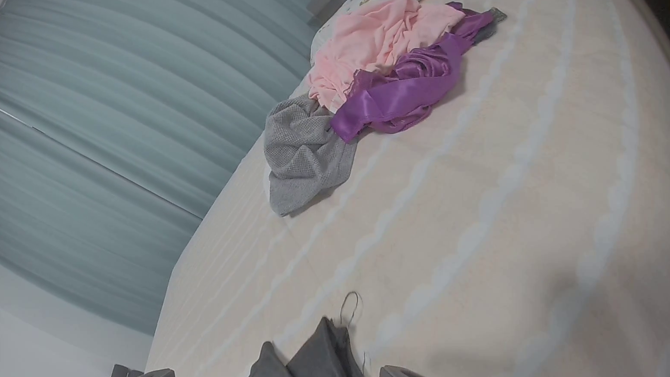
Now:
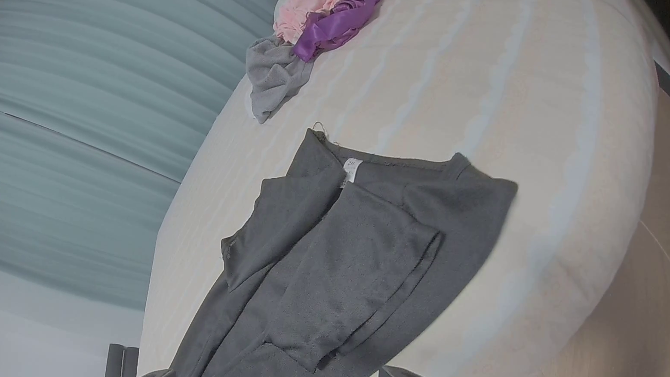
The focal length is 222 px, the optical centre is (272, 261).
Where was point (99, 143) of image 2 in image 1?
[120, 169]
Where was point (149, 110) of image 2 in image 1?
[173, 141]
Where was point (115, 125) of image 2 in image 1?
[138, 152]
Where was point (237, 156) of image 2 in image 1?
[248, 250]
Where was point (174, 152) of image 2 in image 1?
[196, 187]
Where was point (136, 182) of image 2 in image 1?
[155, 212]
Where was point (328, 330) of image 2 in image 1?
out of view
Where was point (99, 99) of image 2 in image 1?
[123, 124]
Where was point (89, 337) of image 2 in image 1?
[94, 354]
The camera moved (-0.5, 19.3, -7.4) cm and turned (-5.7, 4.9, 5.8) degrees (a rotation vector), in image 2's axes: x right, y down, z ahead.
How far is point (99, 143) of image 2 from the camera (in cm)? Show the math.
Match in image 1: (120, 169)
Lens distortion: too large to triangulate
Estimated depth: about 122.5 cm
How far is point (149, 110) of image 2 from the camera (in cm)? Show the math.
Match in image 1: (173, 141)
Lens distortion: too large to triangulate
Estimated depth: about 121.8 cm
